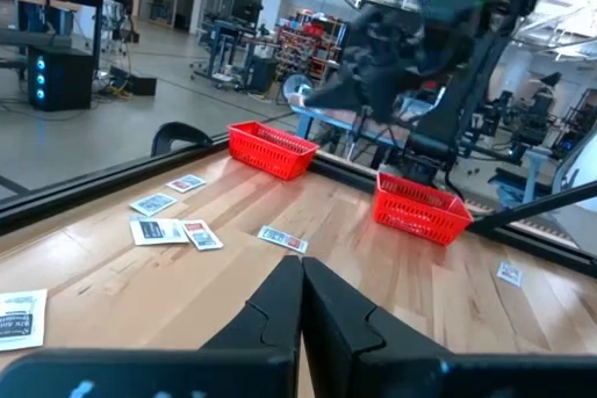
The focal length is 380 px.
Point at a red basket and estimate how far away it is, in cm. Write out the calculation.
Location: (419, 209)
Edge pixels: (376, 195), (466, 225)
Apparent span = sqrt((466 - 376)^2 + (225 - 195)^2) = 95 px
Physical span: about 14.2 cm
Distance from the camera = focal length * physical span / apparent span = 380 * 14.2 / 95 = 56.8 cm
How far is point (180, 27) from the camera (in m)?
4.292
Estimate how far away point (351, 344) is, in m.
0.062
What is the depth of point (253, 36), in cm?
380.8
